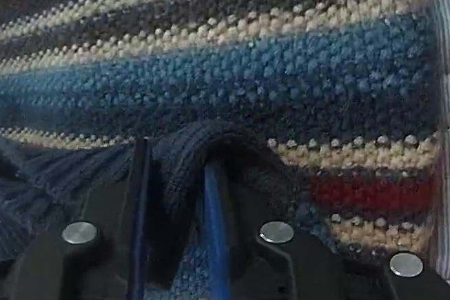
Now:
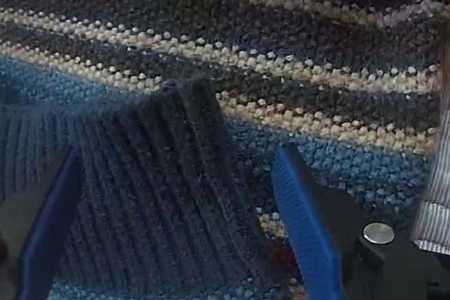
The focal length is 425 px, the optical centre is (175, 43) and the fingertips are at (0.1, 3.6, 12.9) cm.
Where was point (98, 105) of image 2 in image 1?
[75, 88]
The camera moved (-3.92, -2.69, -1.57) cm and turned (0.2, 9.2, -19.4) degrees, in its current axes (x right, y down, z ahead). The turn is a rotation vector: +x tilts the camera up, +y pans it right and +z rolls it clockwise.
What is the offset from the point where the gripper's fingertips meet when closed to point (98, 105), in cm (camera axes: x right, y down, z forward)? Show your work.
Match in image 1: (75, 88)
Lens distortion: small
Without the rotation = (75, 88) rotated by (-0.2, -9.2, 19.4) degrees = (-10, 42)
Disparity in x = -10 - 98 = -108 px
Pixels from centre = -10 - 175 = -185 px
Depth = (focal length * move right - pixels from centre * move ahead) / disparity = (425 * (-3.92) - (-185) * (-1.57)) / (-108) = (-1666 - 290.45) / (-108) = -1956.45 / (-108) = 18.1 cm
Right of the camera = (x - centre x) * depth / focal length = (98 - 175) * 18.1 / 425 = -3.3 cm
Down from the camera = (y - centre y) * depth / focal length = (105 - 43) * 18.1 / 425 = 2.6 cm
From the fingertips = (right, down, depth) - fingertips = (-3.3, 2.6, 18.1) - (0.1, 3.6, 12.9) = (-3.4, -1.0, 5.2) cm
Between the fingers? no
